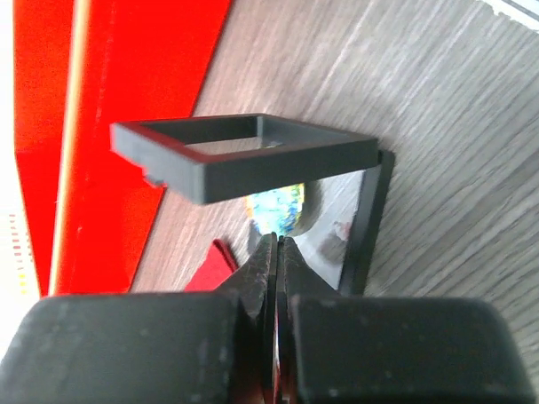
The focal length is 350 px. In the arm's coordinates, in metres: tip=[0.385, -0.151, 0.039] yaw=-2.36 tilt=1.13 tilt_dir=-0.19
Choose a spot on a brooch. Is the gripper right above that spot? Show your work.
Brooch: at (278, 209)
Going straight down, the gripper lands at: (312, 241)
Gap right in the image ≈ -0.008 m
Gap up in the image ≈ 0.015 m
Image right, in the arm's axes = (cos(yaw), sin(yaw)) = (cos(-2.36), sin(-2.36)) = (-0.710, -0.704)
Image up, in the arm's axes = (-sin(yaw), cos(yaw)) = (0.704, -0.710)
Move = gap right × image right + gap up × image up = -0.008 × (-0.710, -0.704) + 0.015 × (0.704, -0.710) = (0.016, -0.005) m
Target = tip + move = (0.385, -0.151) + (0.016, -0.005) = (0.401, -0.156) m
Distance to move = √(0.016² + (-0.005)²) = 0.017 m
Lined up (within 0.02 m)? 0.017 < 0.02, so yes
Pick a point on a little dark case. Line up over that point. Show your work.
Little dark case: at (240, 155)
Going straight down, the gripper lands at: (312, 241)
Gap right in the image ≈ 0.040 m, after correcting for the viewing angle (in raw pixels, the point is left of the landing spot)
Gap up in the image ≈ 0.032 m
Image right, in the arm's axes = (cos(yaw), sin(yaw)) = (cos(-2.36), sin(-2.36)) = (-0.710, -0.704)
Image up, in the arm's axes = (-sin(yaw), cos(yaw)) = (0.704, -0.710)
Move = gap right × image right + gap up × image up = 0.040 × (-0.710, -0.704) + 0.032 × (0.704, -0.710) = (-0.006, -0.051) m
Target = tip + move = (0.385, -0.151) + (-0.006, -0.051) = (0.379, -0.202) m
Distance to move = √((-0.006)² + (-0.051)²) = 0.051 m
Already lined up (within 0.02 m)? 0.051 ≥ 0.02, so no
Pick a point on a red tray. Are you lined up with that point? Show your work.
Red tray: at (146, 58)
Going straight down, the gripper lands at: (312, 241)
Gap right in the image ≈ -0.073 m
Gap up in the image ≈ 0.092 m
Image right, in the arm's axes = (cos(yaw), sin(yaw)) = (cos(-2.36), sin(-2.36)) = (-0.710, -0.704)
Image up, in the arm's axes = (-sin(yaw), cos(yaw)) = (0.704, -0.710)
Move = gap right × image right + gap up × image up = -0.073 × (-0.710, -0.704) + 0.092 × (0.704, -0.710) = (0.117, -0.014) m
Target = tip + move = (0.385, -0.151) + (0.117, -0.014) = (0.502, -0.165) m
Distance to move = √(0.117² + (-0.014)²) = 0.118 m
Lined up (within 0.02 m)? 0.118 ≥ 0.02, so no
